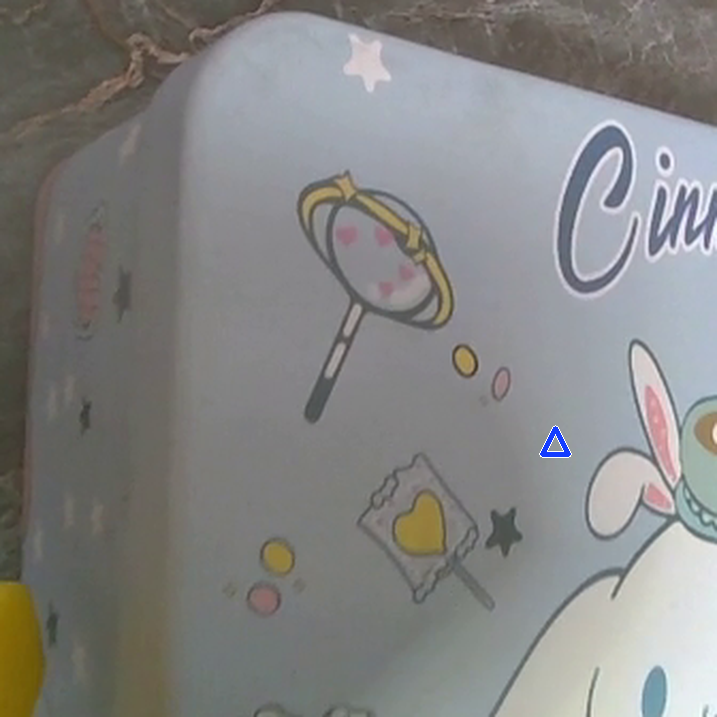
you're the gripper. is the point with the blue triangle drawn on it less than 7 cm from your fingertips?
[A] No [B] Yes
B

